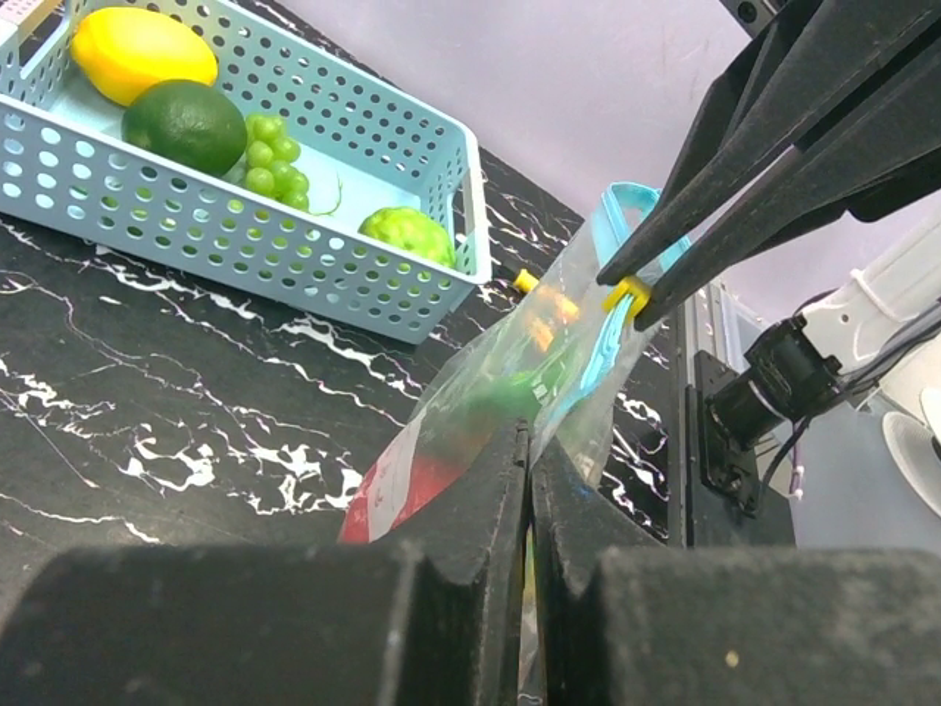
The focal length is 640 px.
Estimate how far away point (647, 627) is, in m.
0.032
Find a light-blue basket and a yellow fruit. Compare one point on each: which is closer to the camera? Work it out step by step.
Light-blue basket: pixel (69, 180), depth ~ 33.5 cm
Yellow fruit: pixel (138, 50), depth ~ 41.4 cm
Compare the depths: 33.5 < 41.4
Answer: light-blue basket
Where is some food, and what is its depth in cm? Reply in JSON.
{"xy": [183, 121], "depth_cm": 39.7}
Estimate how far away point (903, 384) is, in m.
1.105
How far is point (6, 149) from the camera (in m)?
0.319
